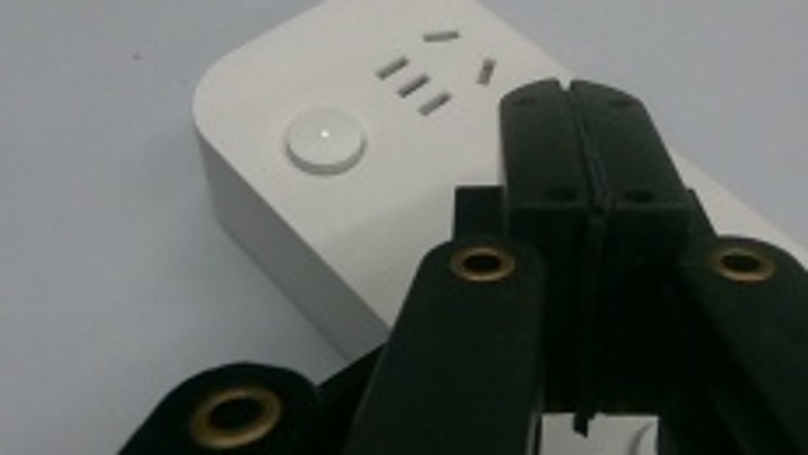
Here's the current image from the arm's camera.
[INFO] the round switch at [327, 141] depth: 14 cm
